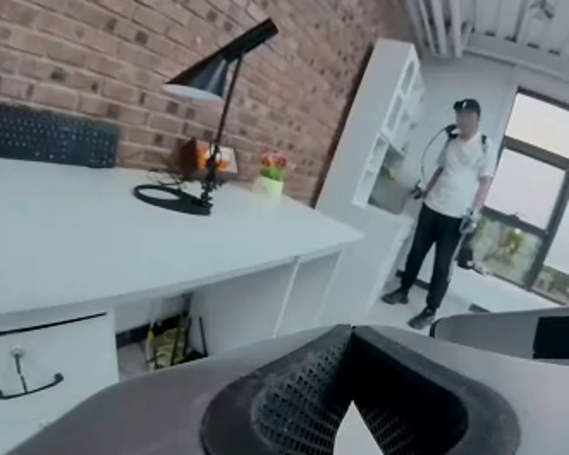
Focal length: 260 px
> Compute the depth of the lamp at <201, 78> in camera coordinates. (in cm) Round it. Digits only.
55
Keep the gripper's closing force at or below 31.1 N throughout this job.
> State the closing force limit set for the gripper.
31.1 N
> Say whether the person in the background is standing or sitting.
The person is standing.
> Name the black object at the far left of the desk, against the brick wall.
A keyboard
> From the camera's viewpoint, is the surface at <568, 139> closer in than the surface at <183, 131>?
No
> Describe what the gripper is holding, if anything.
The gripper doesn't appear to be holding anything.
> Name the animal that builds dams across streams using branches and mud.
A beaver
